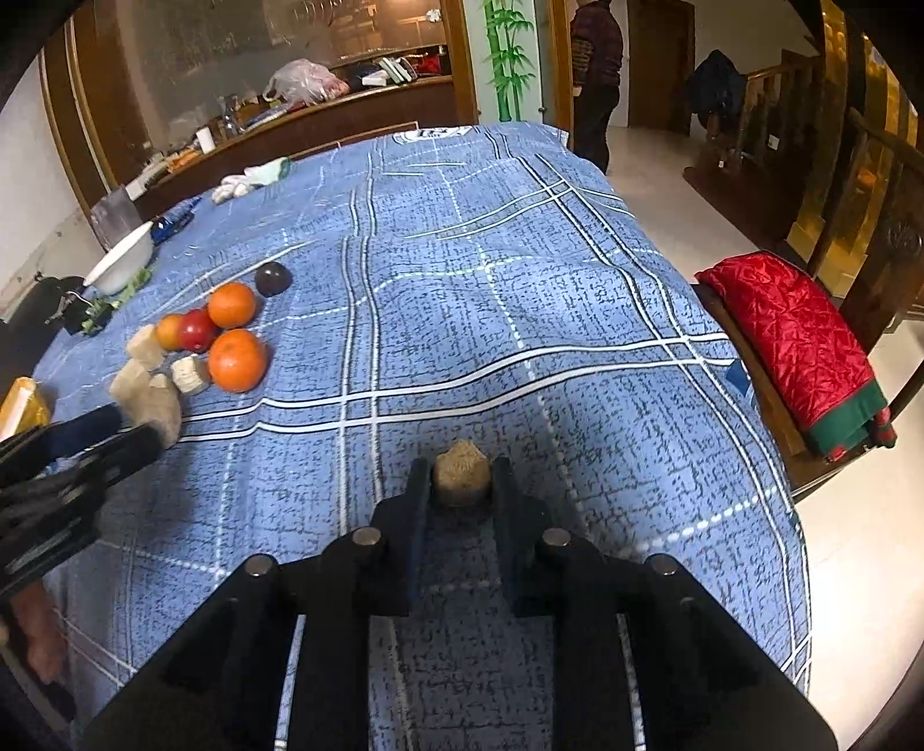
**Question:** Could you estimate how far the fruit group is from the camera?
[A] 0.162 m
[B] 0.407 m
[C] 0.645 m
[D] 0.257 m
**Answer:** [A] 0.162 m

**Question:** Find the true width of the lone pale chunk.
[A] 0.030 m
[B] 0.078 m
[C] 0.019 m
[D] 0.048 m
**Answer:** [C] 0.019 m

